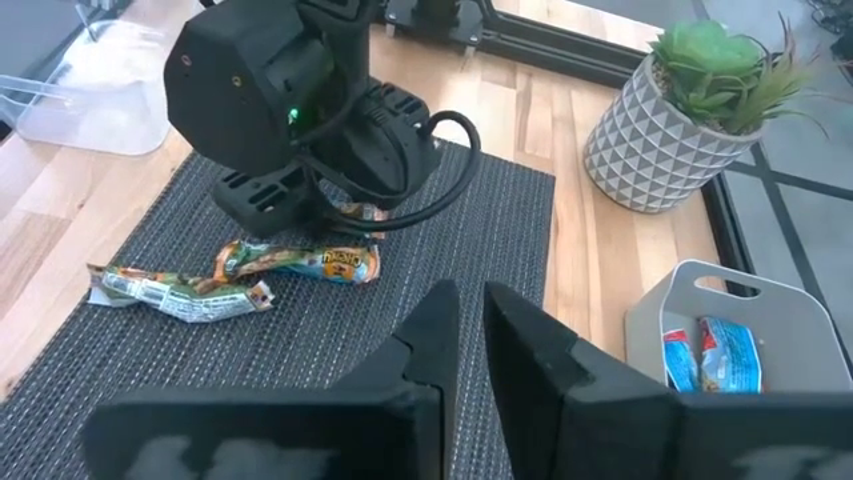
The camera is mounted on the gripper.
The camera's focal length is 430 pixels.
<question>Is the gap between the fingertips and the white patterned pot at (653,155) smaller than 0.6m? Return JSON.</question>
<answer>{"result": true}</answer>
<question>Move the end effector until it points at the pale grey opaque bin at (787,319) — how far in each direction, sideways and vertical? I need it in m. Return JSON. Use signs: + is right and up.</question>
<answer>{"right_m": 0.307, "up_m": -0.142}</answer>
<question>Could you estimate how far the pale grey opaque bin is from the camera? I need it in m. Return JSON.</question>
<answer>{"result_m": 0.375}</answer>
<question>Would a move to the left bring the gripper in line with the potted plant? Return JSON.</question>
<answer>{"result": false}</answer>
